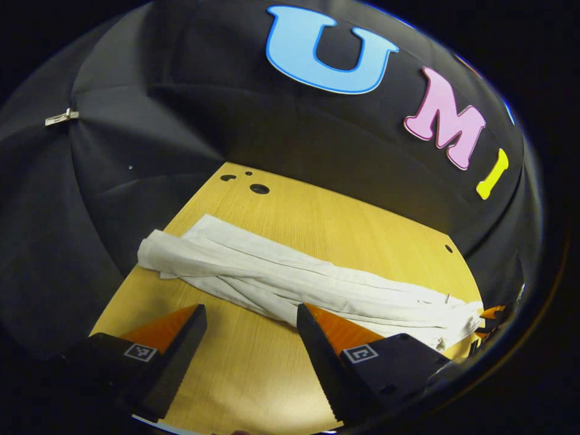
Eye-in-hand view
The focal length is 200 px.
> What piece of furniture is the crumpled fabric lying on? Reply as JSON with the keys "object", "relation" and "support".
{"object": "crumpled fabric", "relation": "on", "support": "table"}
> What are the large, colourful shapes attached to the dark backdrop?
Letters spelling UMI
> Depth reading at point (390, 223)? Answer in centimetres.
65.8 cm
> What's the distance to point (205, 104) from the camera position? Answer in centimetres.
45.0 cm
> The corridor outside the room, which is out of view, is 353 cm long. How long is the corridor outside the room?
The corridor outside the room is 353 cm long.
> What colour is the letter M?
The letter M is pink.
